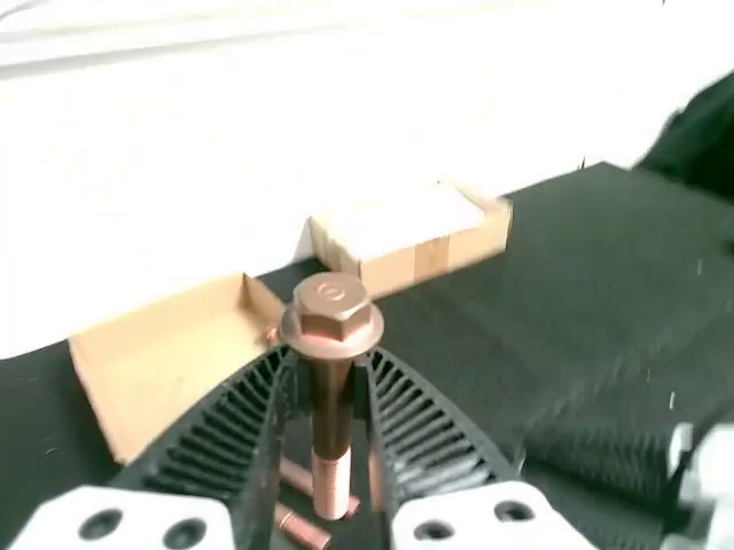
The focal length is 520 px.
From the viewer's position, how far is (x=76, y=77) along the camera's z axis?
0.386 m

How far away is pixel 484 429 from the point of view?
1.250ft

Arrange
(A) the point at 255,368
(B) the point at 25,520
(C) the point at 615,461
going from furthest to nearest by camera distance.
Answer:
1. (B) the point at 25,520
2. (C) the point at 615,461
3. (A) the point at 255,368

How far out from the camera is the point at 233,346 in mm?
463

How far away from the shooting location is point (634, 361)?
429 mm

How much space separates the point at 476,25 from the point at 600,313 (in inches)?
12.72

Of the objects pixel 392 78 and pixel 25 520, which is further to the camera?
pixel 392 78

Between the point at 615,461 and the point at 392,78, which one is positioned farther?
the point at 392,78

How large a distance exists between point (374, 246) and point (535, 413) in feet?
0.724

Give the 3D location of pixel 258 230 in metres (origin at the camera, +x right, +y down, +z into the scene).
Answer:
(-0.112, -0.046, 0.533)

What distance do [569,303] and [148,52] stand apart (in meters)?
0.423

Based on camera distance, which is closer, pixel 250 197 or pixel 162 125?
pixel 162 125

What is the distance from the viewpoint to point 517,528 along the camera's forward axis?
7.2 centimetres

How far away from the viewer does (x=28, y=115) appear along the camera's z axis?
0.381 meters

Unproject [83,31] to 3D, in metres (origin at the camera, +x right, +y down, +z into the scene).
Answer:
(-0.195, -0.168, 0.356)

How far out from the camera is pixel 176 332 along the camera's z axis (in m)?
0.481

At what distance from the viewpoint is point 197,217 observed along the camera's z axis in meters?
0.491

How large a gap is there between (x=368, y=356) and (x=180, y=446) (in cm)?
4.6

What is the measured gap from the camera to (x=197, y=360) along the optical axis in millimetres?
452

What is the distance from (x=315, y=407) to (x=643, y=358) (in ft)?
1.283

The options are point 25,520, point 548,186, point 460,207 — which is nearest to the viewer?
point 25,520

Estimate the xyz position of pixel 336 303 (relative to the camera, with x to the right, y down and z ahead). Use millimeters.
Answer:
(-7, 6, 112)

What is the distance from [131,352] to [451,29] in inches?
17.51
